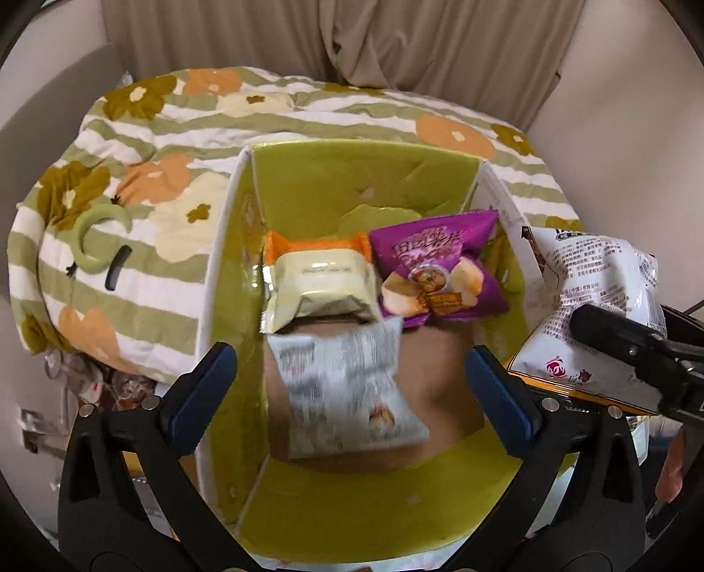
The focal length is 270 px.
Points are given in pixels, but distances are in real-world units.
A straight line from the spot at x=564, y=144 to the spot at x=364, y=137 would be 95.4 centimeters long.
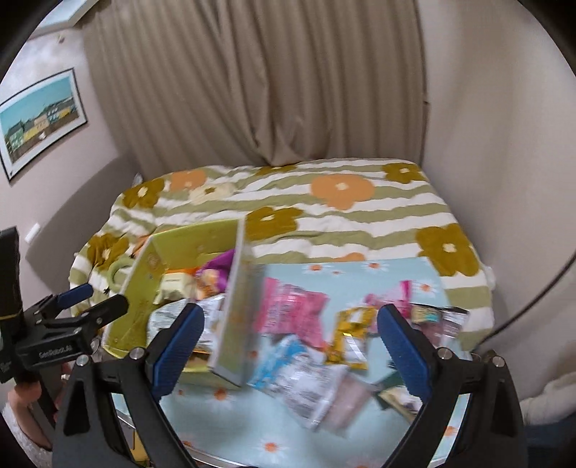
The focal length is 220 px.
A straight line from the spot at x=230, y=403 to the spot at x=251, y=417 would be 4.4 centimeters long.
